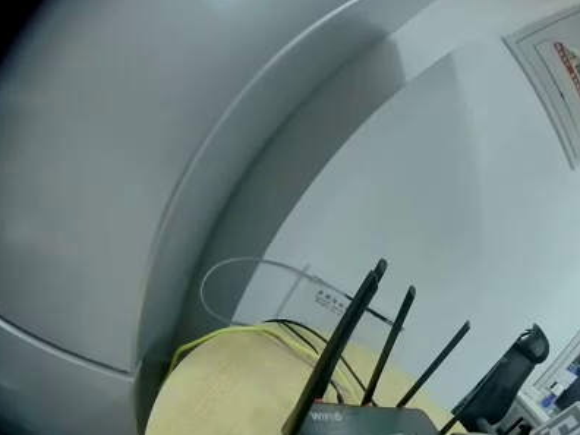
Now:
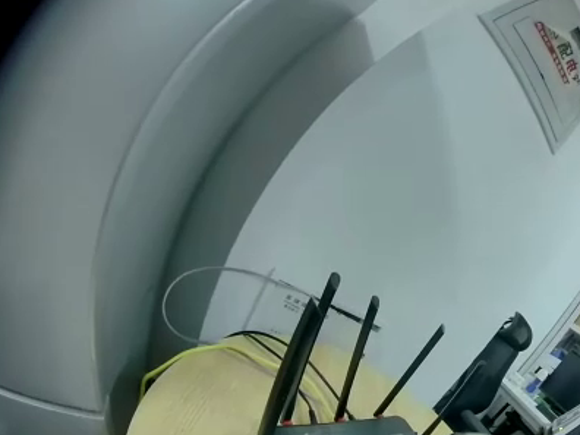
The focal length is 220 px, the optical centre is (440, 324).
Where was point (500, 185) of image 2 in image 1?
[522, 198]
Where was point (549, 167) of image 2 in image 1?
[569, 183]
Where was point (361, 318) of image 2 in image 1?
[390, 319]
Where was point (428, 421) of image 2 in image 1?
[445, 419]
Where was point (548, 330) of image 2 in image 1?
[566, 345]
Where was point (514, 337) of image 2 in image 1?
[531, 349]
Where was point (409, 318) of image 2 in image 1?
[431, 322]
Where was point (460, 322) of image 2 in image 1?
[481, 331]
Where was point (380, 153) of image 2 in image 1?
[413, 164]
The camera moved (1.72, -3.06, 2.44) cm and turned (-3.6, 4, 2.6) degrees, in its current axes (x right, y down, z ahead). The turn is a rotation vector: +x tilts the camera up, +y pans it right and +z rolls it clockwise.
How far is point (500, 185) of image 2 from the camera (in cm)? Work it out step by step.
Same point in image 1: (522, 198)
Lens distortion: too large to triangulate
Depth by eye ≈ 59.1 cm
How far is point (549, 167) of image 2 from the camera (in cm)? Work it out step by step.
Same point in image 1: (569, 183)
Lens distortion: too large to triangulate
Depth by eye ≈ 65.0 cm
